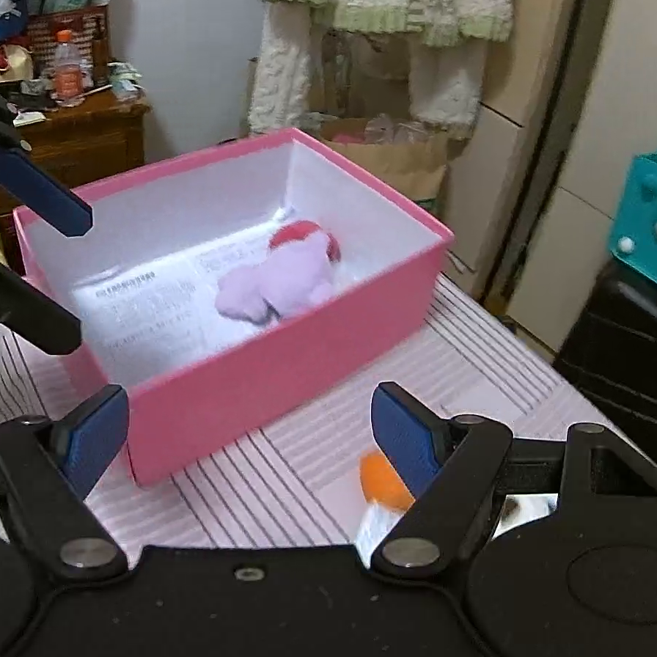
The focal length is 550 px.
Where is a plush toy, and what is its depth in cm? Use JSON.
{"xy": [294, 278], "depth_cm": 44.0}
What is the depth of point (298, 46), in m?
1.006
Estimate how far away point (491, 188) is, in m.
1.288
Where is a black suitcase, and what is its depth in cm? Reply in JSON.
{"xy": [641, 354], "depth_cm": 73.9}
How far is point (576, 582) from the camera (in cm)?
4.4
